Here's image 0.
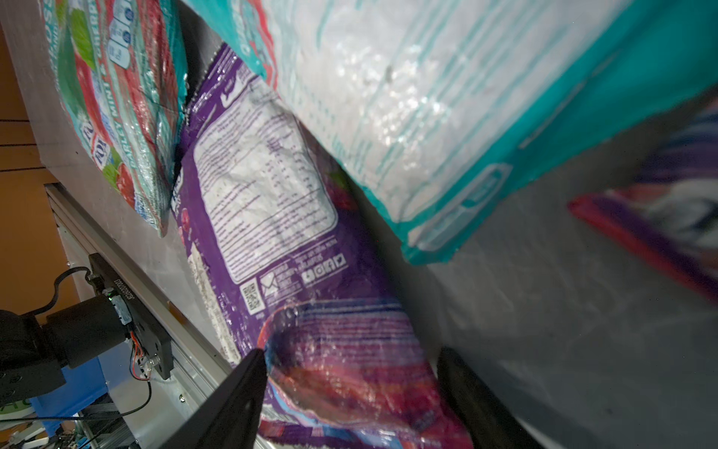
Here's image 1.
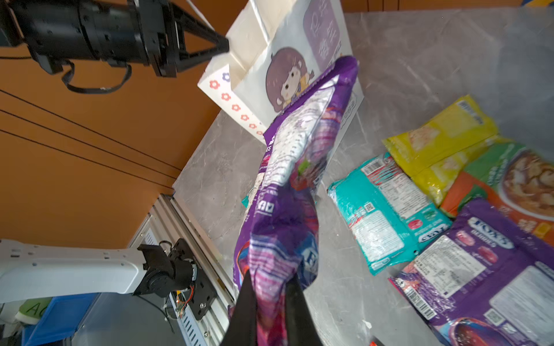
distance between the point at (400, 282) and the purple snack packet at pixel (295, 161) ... 12 inches
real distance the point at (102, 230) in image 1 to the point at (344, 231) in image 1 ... 29 inches
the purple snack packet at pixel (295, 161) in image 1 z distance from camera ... 4 inches
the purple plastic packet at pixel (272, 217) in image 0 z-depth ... 3 inches
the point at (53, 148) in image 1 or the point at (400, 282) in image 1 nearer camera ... The point at (400, 282) in image 1
